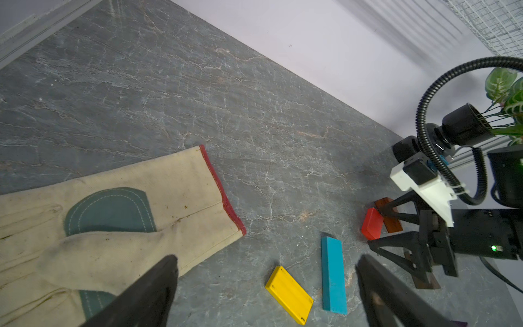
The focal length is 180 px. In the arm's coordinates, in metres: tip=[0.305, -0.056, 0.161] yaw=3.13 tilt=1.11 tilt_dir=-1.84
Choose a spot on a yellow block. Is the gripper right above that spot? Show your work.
Yellow block: pixel (282, 286)
Going straight down, the gripper lands at: (203, 278)
Offset right in the image ~ 0.093 m
Offset up in the image ~ -0.007 m
Image right, in the arm's axes = (cos(yaw), sin(yaw)) = (cos(3.13), sin(3.13)) = (-1.000, 0.012)
Image up, in the arm's axes = (-sin(yaw), cos(yaw)) = (-0.012, -1.000)
Move = offset right * image right + offset up * image up = 0.093 * (-1.000, 0.012) + (-0.007) * (-0.012, -1.000) = (-0.093, 0.008) m
New position = tip + move = (0.305, -0.056) + (-0.093, 0.008) = (0.212, -0.048) m
Distance to move = sqrt((-0.093)**2 + 0.008**2) = 0.093 m
Lined up (within 0.02 m)? 0.093 >= 0.02, so no
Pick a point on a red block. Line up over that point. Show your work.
Red block: pixel (373, 223)
Going straight down, the gripper lands at: (203, 278)
Offset right in the image ~ 0.282 m
Offset up in the image ~ 0.086 m
Image right, in the arm's axes = (cos(yaw), sin(yaw)) = (cos(3.13), sin(3.13)) = (-1.000, 0.012)
Image up, in the arm's axes = (-sin(yaw), cos(yaw)) = (-0.012, -1.000)
Move = offset right * image right + offset up * image up = 0.282 * (-1.000, 0.012) + 0.086 * (-0.012, -1.000) = (-0.283, -0.083) m
New position = tip + move = (0.305, -0.056) + (-0.283, -0.083) = (0.022, -0.139) m
Distance to move = sqrt((-0.283)**2 + (-0.083)**2) = 0.295 m
Lined up before the move (within 0.02 m)? 0.295 >= 0.02, so no
